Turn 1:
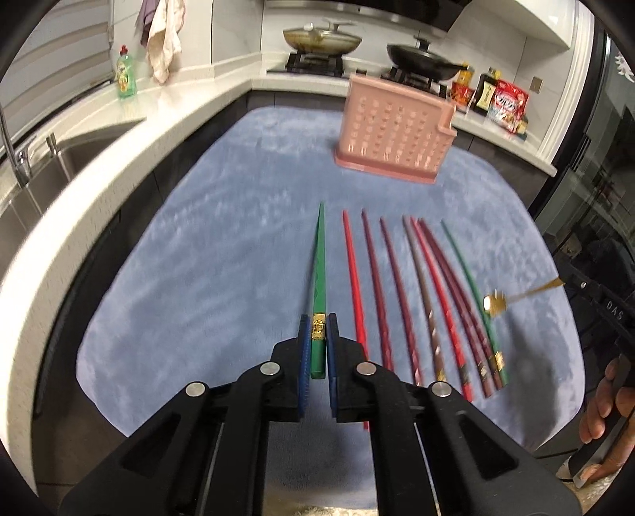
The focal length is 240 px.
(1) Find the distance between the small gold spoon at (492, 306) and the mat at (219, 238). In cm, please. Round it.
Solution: 33 centimeters
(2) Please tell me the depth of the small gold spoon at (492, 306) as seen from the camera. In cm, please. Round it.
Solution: 24 centimeters
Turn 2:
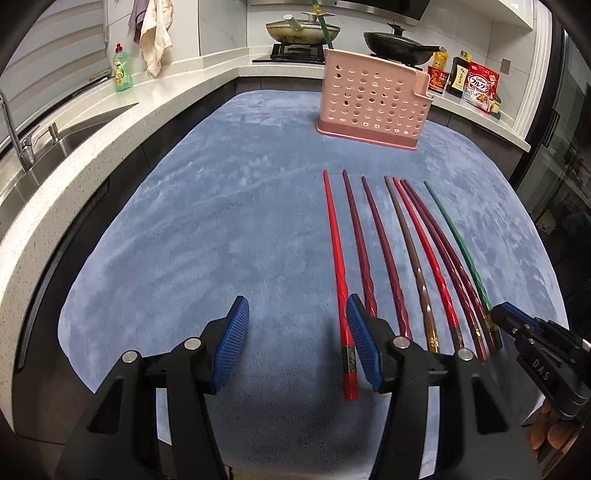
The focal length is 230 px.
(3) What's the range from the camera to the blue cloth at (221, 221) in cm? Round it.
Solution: 21 centimeters
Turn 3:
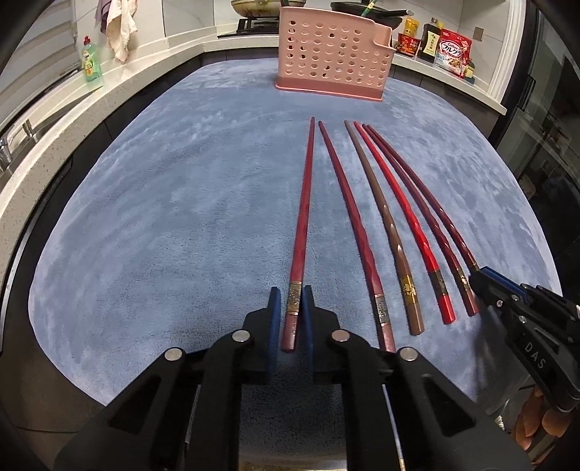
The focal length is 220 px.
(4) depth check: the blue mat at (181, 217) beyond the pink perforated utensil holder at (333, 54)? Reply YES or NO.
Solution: NO
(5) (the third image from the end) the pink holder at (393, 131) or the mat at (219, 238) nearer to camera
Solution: The mat
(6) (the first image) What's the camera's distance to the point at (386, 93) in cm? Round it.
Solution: 27 centimeters
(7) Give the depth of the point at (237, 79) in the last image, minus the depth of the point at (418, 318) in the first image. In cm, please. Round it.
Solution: 11 centimeters
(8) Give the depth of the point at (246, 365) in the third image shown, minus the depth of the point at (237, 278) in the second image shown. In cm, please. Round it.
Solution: -11 centimeters
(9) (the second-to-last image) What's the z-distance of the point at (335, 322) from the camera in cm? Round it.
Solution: 16 centimeters
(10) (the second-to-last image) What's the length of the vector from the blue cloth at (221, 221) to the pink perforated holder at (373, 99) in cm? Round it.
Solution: 28 centimeters
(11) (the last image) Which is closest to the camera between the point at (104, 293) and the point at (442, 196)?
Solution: The point at (104, 293)
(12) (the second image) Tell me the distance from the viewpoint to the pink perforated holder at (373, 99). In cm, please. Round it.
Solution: 28 centimeters
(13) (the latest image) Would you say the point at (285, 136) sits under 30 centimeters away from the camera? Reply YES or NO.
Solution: YES
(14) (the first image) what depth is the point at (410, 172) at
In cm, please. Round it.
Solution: 37 centimeters
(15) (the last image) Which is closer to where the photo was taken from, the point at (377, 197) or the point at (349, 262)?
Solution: The point at (349, 262)
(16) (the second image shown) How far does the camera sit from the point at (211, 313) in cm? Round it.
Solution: 15 centimeters
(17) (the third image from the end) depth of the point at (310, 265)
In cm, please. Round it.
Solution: 24 centimeters
